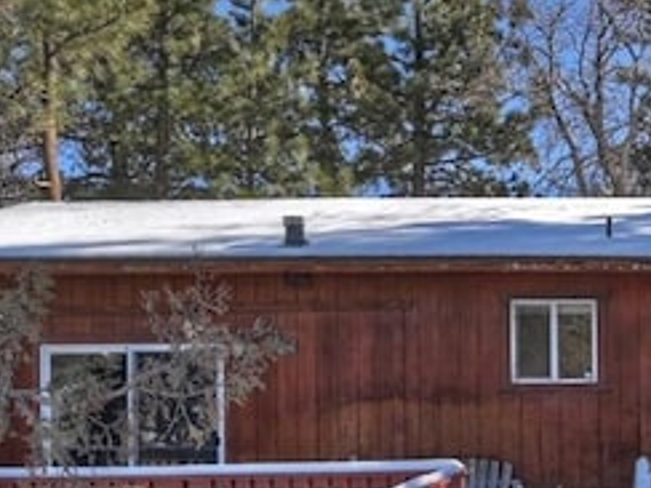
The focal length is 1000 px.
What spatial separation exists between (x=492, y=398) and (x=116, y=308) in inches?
144

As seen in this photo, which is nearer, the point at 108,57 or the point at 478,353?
the point at 478,353

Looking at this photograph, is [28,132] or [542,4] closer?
[28,132]

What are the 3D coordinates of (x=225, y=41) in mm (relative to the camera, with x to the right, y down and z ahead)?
(-1775, -3722, 19555)

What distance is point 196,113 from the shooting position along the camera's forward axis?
18.7 m

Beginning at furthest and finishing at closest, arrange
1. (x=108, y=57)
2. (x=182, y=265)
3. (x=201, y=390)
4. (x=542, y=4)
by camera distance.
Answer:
(x=542, y=4) > (x=108, y=57) > (x=182, y=265) > (x=201, y=390)

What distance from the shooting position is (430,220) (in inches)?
434

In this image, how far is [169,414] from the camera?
28.5 ft

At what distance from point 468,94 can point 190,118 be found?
548 cm

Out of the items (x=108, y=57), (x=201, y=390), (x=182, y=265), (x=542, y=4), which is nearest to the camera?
(x=201, y=390)

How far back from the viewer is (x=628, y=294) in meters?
9.39

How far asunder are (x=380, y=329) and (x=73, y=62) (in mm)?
9302

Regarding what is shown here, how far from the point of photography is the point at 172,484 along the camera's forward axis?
6.79m

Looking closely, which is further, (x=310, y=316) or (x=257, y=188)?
(x=257, y=188)

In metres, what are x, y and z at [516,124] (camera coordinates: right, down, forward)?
(3.92, -2.44, 20.40)

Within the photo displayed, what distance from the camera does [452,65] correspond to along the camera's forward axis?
20407 mm

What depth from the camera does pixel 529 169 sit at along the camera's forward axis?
2120 cm

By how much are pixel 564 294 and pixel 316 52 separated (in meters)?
12.4

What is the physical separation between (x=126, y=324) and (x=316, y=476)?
11.9 feet

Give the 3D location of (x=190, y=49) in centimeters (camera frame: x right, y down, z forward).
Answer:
(-234, -345, 1899)

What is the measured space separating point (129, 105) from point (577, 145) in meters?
9.47

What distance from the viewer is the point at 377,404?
9.47 m

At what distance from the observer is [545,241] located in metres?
9.71
